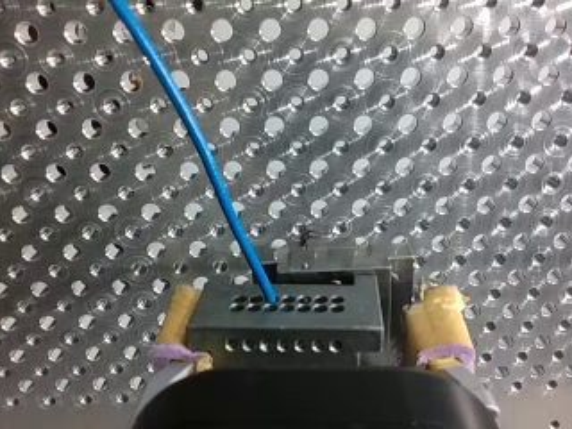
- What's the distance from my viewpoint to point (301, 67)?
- The distance from the camera to point (301, 67) is 23.2 cm.
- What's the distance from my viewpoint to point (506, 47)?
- The distance from the camera to point (506, 47) is 22.7 cm.
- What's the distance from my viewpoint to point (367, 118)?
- The distance from the camera to point (367, 118) is 24.0 cm.
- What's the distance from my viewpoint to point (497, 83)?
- The distance from the camera to point (497, 83) is 23.3 cm.
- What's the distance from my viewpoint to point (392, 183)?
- The distance from the camera to point (392, 183) is 25.1 cm.
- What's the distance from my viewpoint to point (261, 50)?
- The distance from the camera to point (261, 50) is 22.9 cm.
